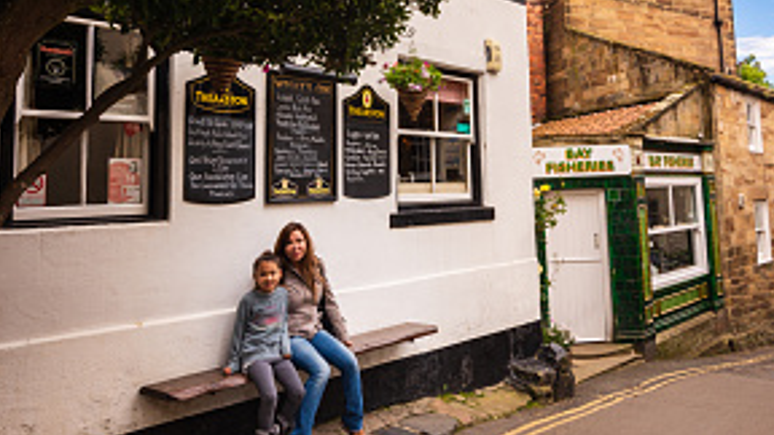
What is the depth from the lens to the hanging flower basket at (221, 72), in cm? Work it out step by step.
Edges: (202, 65), (242, 65)
Physical span parallel to the image plane ~ 28.2 cm
Span in pixels = 242 - 202 = 40 px
Focal length ~ 650 px
Depth = focal length * physical span / span in pixels = 650 * 28.2 / 40 = 458.2 cm
